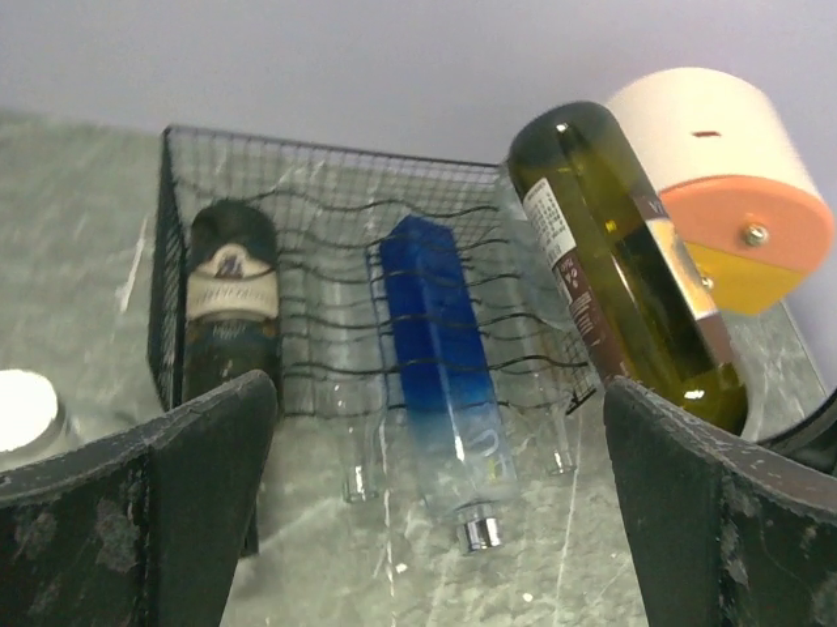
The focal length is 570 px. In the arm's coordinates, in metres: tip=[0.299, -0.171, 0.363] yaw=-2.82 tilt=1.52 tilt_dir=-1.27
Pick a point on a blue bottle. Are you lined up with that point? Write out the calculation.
Blue bottle: at (457, 431)
Where the gripper would land if lowered vertically: (286, 601)
Offset right in the picture ≈ 0.101 m
Offset up in the picture ≈ 0.118 m
Picture right, in the arm's axes = (cos(yaw), sin(yaw)) = (cos(-2.82), sin(-2.82)) = (-0.949, -0.316)
Picture up, in the arm's axes = (-sin(yaw), cos(yaw)) = (0.316, -0.949)
Move = offset right * picture right + offset up * picture up = 0.101 * (-0.949, -0.316) + 0.118 * (0.316, -0.949) = (-0.059, -0.144) m
New position = tip + move = (0.299, -0.171) + (-0.059, -0.144) = (0.240, -0.315) m
Distance to move = sqrt((-0.059)^2 + (-0.144)^2) = 0.156 m
Lined up (within 0.02 m)? 0.156 >= 0.02, so no
